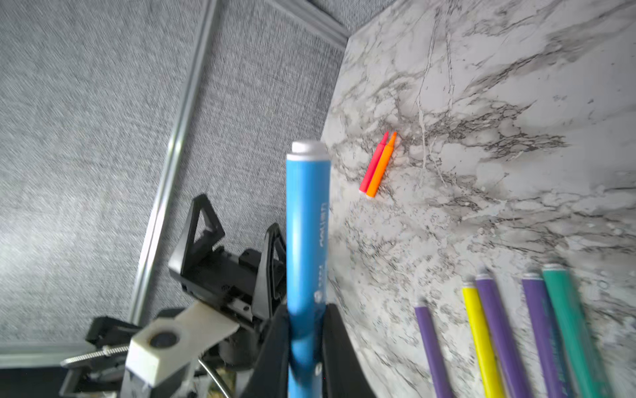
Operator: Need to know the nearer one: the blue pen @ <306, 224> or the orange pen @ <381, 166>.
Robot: The blue pen.
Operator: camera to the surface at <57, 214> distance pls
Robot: 557 mm.
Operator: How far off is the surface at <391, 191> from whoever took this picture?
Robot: 398 mm.
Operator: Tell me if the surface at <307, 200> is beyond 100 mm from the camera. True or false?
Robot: False.
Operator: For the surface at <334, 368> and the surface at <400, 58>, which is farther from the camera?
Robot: The surface at <400, 58>.
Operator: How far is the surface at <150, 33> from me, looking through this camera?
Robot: 567 mm.
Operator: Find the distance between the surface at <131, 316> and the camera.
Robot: 648 mm.
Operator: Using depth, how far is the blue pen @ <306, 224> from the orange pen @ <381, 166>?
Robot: 377 mm.
